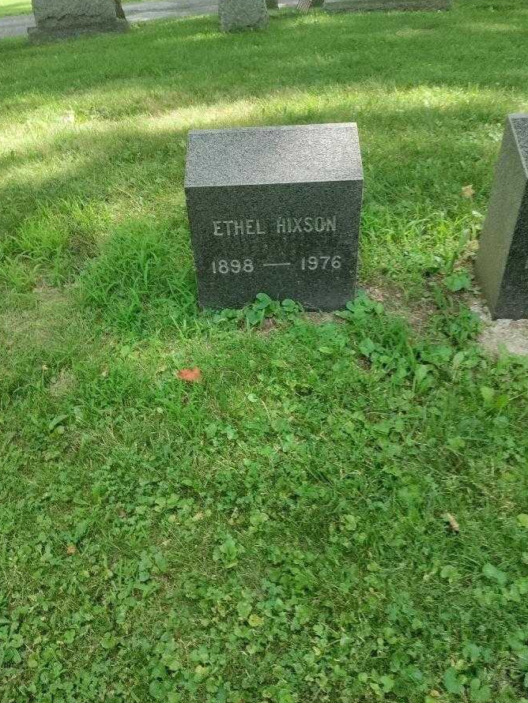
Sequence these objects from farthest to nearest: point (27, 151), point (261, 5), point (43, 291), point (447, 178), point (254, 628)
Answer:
point (261, 5) → point (27, 151) → point (447, 178) → point (43, 291) → point (254, 628)

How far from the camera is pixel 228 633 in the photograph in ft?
6.61

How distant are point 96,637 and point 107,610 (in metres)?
0.09

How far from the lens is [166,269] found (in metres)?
3.61

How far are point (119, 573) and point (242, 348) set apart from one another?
131 centimetres

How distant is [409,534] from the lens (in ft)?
7.32

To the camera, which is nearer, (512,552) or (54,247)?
(512,552)

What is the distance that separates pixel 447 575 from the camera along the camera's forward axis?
2.09 metres

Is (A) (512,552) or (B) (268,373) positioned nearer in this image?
(A) (512,552)

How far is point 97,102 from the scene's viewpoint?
6.68 metres

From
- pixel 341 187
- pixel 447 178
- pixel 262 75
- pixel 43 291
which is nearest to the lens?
pixel 341 187

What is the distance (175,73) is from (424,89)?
11.1 ft

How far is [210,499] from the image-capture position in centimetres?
242

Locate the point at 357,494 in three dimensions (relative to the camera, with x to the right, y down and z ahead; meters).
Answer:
(0.39, 0.60, 2.37)

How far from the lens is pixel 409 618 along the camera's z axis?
78.6 inches

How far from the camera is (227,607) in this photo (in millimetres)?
2092

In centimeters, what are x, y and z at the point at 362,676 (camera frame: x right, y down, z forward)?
(32, 105, 186)

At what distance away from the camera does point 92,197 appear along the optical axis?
4.55 metres

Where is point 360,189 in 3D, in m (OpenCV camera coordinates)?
(0.49, -0.83, 2.86)

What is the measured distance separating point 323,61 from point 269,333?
5.53 meters

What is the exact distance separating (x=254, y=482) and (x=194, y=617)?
0.60 meters

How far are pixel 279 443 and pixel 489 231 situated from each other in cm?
180

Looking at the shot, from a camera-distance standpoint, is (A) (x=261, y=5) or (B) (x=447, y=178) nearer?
(B) (x=447, y=178)
